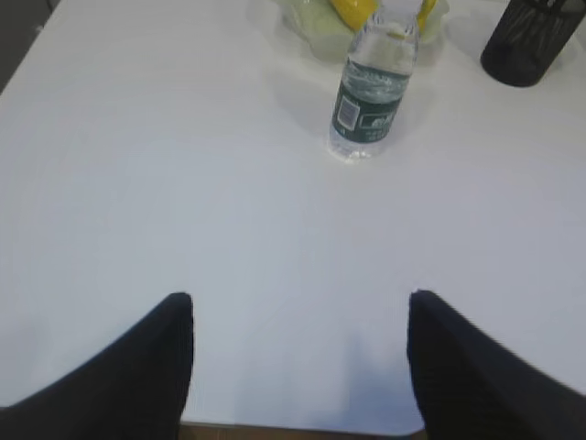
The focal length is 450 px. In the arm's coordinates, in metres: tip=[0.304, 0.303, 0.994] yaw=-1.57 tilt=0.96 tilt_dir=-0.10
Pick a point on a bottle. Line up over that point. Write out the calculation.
Bottle: at (379, 66)
Where the gripper would land: (250, 435)
Error right in the picture ≈ 0.084 m
Error up in the picture ≈ 0.263 m
Picture right, in the arm's axes = (cos(yaw), sin(yaw)) = (cos(-1.57), sin(-1.57)) = (0.001, -1.000)
Picture up, in the arm's axes = (-sin(yaw), cos(yaw)) = (1.000, 0.001)
Move = error right · picture right + error up · picture up = 0.084 · (0.001, -1.000) + 0.263 · (1.000, 0.001) = (0.263, -0.084) m
Target = tip + move = (0.304, 0.303) + (0.263, -0.084) = (0.567, 0.219) m
Length of the move = √(0.263² + (-0.084)²) = 0.276 m
Lined up before moving (within 0.02 m)? 0.276 ≥ 0.02, so no
